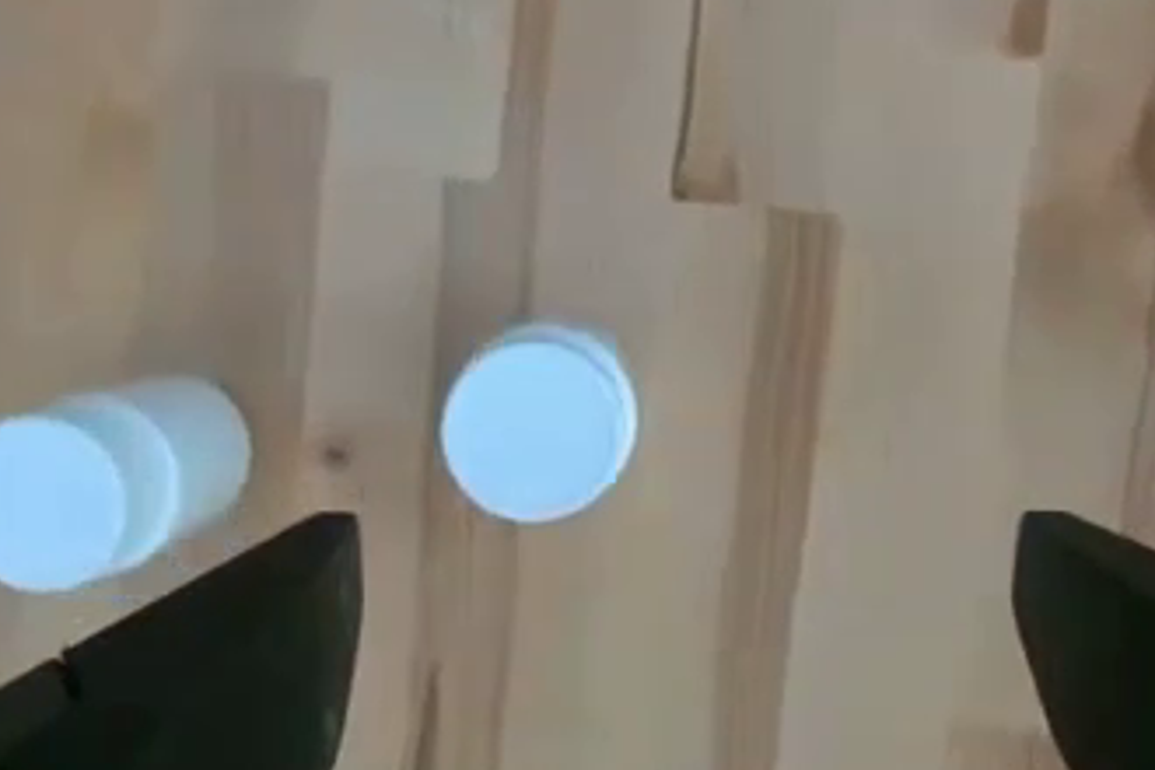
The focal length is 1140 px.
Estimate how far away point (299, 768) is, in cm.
8.8
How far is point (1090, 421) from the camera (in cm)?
29.2
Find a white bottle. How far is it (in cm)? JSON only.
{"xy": [99, 474], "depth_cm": 22.2}
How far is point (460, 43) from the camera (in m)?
0.284
